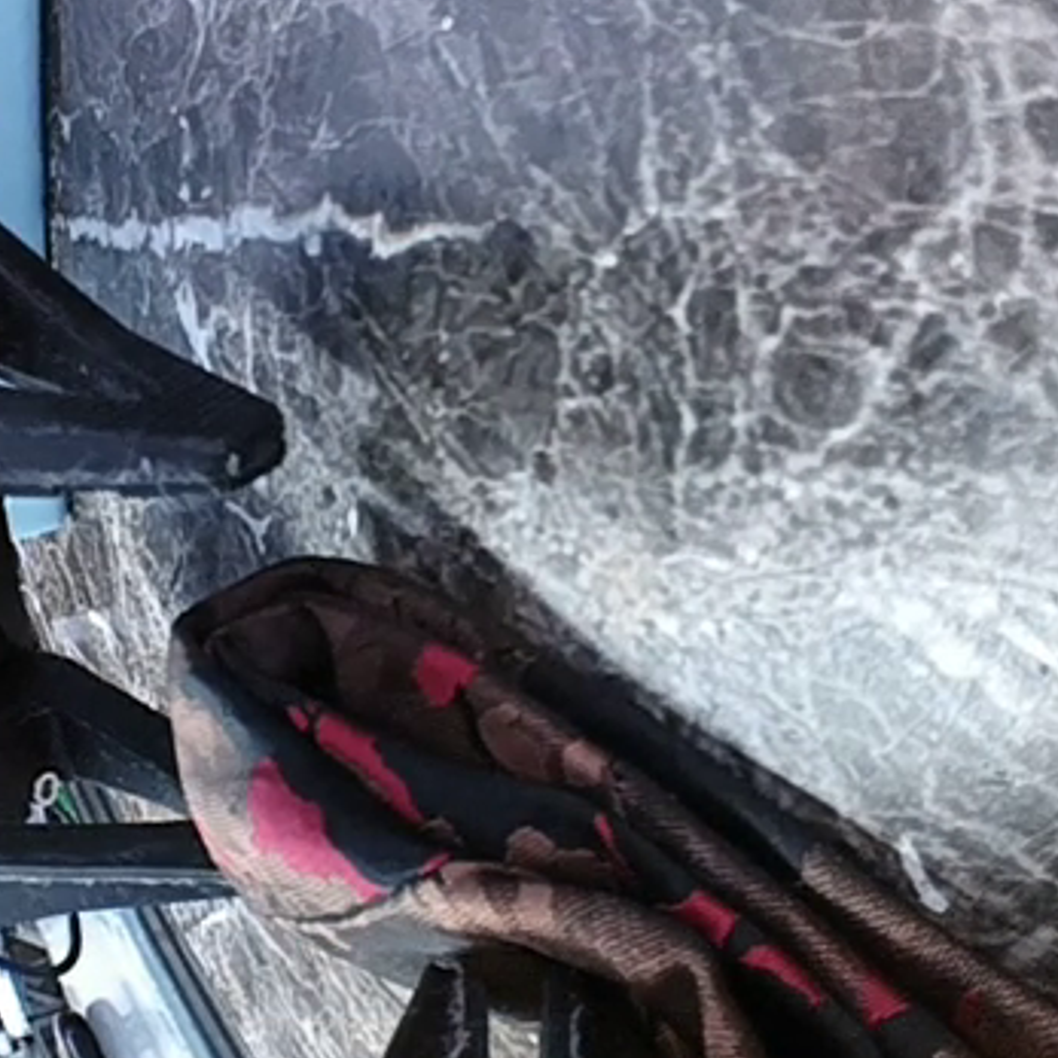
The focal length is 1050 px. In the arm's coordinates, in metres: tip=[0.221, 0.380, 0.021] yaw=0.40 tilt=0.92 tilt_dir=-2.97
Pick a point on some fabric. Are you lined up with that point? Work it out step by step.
Fabric: at (413, 788)
Where the gripper would land, going straight down: (614, 946)
Gap right in the image ≈ -0.009 m
Gap up in the image ≈ 0.023 m
Image right, in the arm's axes = (cos(yaw), sin(yaw)) = (cos(0.40), sin(0.40)) = (0.921, 0.389)
Image up, in the arm's axes = (-sin(yaw), cos(yaw)) = (-0.389, 0.921)
Move = gap right × image right + gap up × image up = -0.009 × (0.921, 0.389) + 0.023 × (-0.389, 0.921) = (-0.017, 0.018) m
New position = tip + move = (0.221, 0.380) + (-0.017, 0.018) = (0.204, 0.398) m
Distance to move = √((-0.017)² + 0.018²) = 0.025 m
Lined up (within 0.02 m)? 0.025 ≥ 0.02, so no
